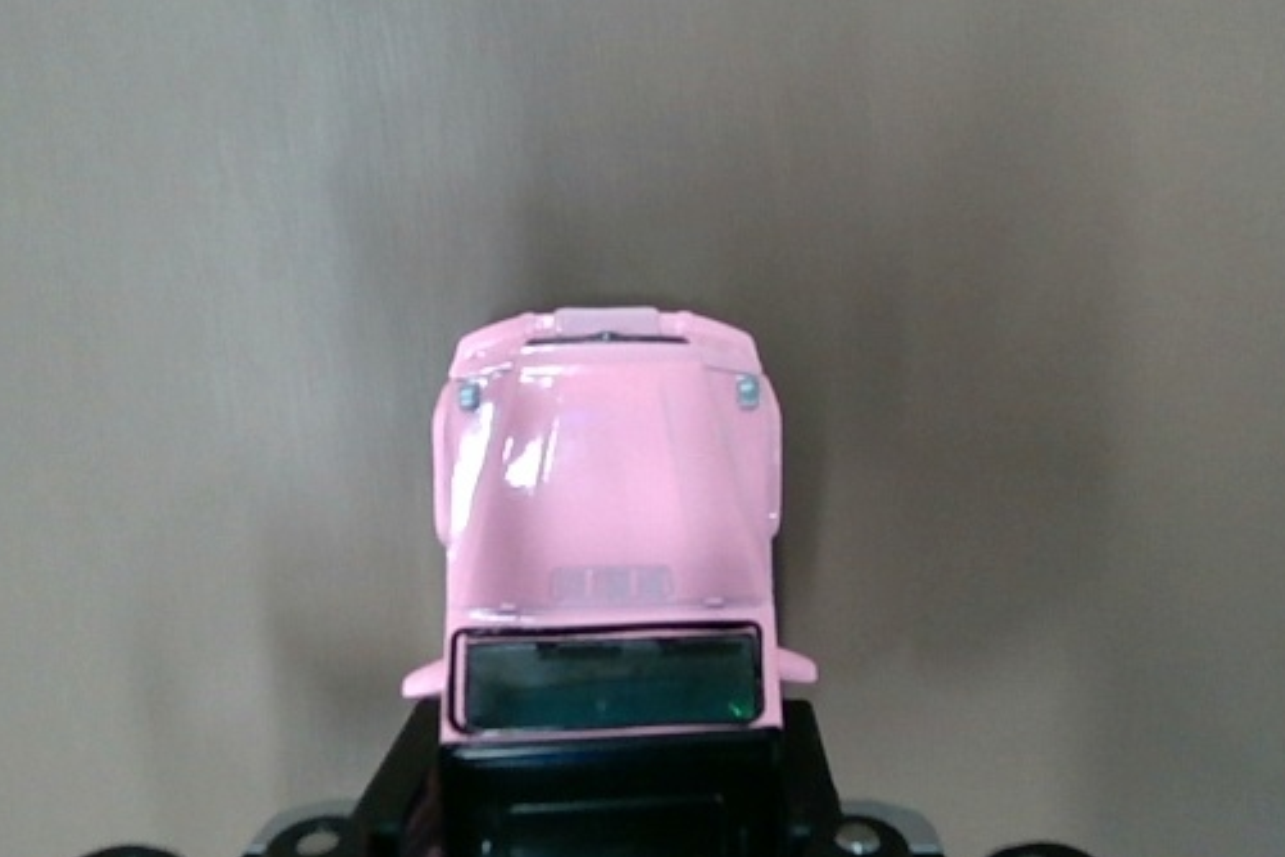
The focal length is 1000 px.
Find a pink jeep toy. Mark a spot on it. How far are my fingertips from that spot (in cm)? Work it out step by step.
Where the fingertips would meet: at (612, 748), depth ≈ 16.4 cm
Pink jeep toy: at (606, 440), depth ≈ 13.2 cm
Ahead = object depth - fingertip depth = 13.2 - 16.4 = -3.2 cm
Right of the fingertips ≈ 0.1 cm
Down from the fingertips ≈ -5.3 cm
Straight-line distance = √(ahead² + right² + down²) = √((-3.2)² + 0.1² + (-5.3)²) = 6.2 cm
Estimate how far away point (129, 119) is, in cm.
15.2
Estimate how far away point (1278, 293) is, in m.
0.176
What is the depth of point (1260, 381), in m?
0.177
